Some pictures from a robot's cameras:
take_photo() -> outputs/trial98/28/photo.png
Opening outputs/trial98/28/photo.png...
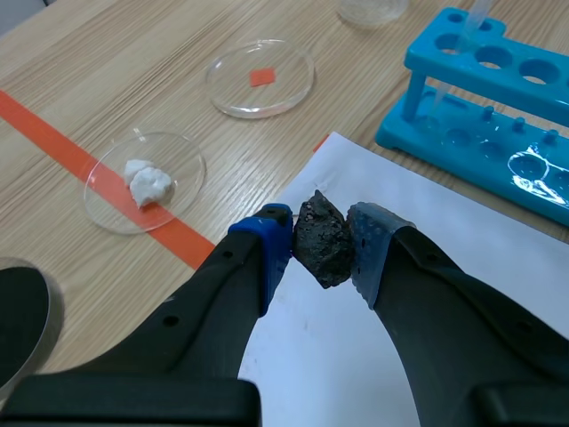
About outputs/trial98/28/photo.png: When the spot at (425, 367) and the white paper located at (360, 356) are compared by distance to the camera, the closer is the spot at (425, 367).
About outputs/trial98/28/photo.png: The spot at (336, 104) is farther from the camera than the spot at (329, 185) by 4 cm.
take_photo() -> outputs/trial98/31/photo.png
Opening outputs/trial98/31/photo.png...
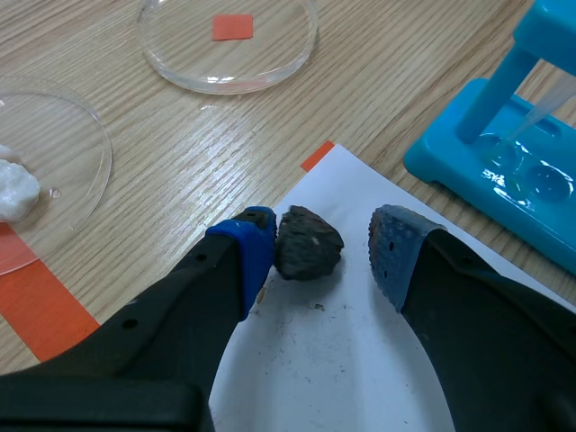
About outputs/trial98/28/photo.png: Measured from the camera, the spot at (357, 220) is 13 cm away.
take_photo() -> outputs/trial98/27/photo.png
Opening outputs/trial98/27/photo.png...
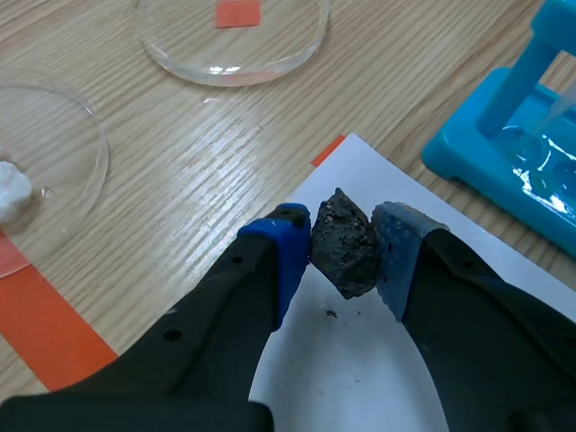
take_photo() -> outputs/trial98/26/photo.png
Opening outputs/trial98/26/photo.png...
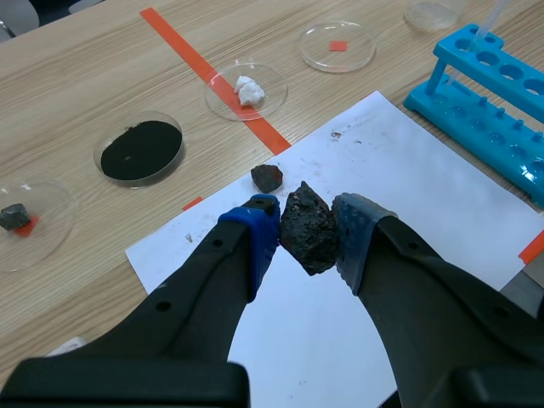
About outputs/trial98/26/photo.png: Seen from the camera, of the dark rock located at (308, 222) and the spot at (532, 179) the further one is the spot at (532, 179).
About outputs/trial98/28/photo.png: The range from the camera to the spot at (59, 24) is 38 cm.
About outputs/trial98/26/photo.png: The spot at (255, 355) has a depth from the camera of 24 cm.
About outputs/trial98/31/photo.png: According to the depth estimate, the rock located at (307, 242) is 13 cm from the camera.
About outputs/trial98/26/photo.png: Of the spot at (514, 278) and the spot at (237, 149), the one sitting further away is the spot at (237, 149).
